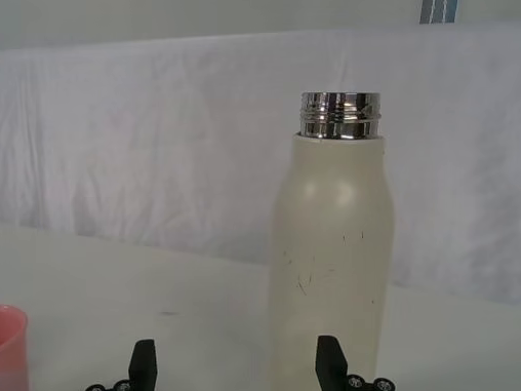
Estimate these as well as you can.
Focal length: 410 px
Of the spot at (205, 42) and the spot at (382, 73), the spot at (205, 42) is higher.
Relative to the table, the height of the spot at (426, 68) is 25.9 cm.
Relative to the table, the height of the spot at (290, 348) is 9.2 cm.
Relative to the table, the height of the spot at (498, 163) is 15.1 cm.
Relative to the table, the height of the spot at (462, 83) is 24.2 cm.
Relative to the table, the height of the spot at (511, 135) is 18.5 cm.
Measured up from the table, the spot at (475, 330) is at 0.0 cm.
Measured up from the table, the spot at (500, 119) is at 20.2 cm.
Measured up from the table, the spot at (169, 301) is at 0.0 cm.
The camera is 22.5 cm above the table.
